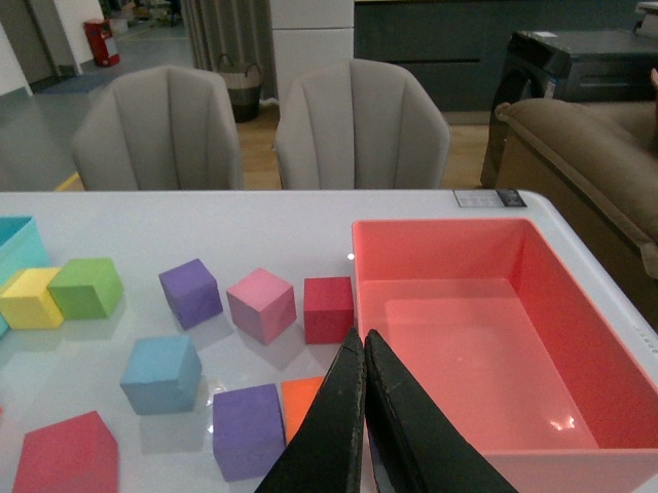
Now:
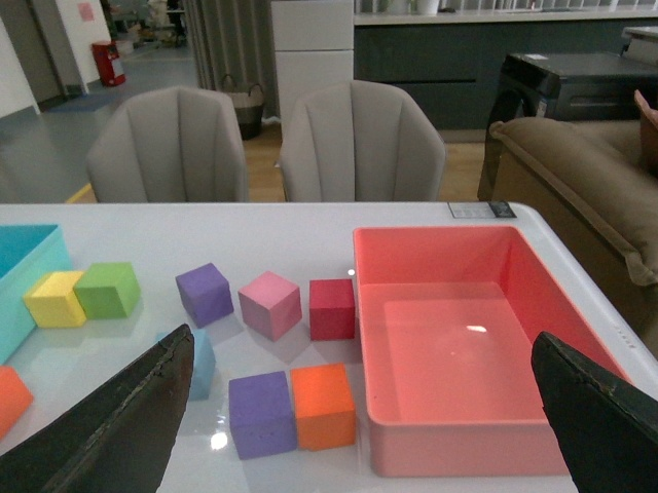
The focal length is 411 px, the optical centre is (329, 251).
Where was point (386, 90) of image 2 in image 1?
[387, 70]
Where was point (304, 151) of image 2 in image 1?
[301, 135]
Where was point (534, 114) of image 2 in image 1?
[542, 95]
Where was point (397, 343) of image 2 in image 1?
[399, 347]
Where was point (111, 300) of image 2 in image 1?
[89, 299]
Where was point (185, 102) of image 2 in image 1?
[175, 82]
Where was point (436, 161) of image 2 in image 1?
[440, 145]
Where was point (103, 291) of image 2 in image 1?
[80, 290]
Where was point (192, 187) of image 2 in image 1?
[184, 172]
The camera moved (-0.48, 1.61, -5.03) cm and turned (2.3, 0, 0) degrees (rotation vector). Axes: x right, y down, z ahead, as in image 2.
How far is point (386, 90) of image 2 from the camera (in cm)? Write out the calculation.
Same point in image 1: (387, 70)
Lens distortion: small
Without the rotation = (387, 70) rotated by (-2.3, 0, 0) degrees = (386, 89)
Disparity in y = 89 - 90 = -1 px, too small to triangulate
Estimated depth ≈ 123.7 cm
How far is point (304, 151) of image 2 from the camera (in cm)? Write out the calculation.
Same point in image 1: (301, 135)
Lens distortion: small
Without the rotation = (301, 135) rotated by (-2.3, 0, 0) degrees = (301, 153)
Disparity in x = 301 - 304 = -3 px, too small to triangulate
Estimated depth ≈ 116.9 cm
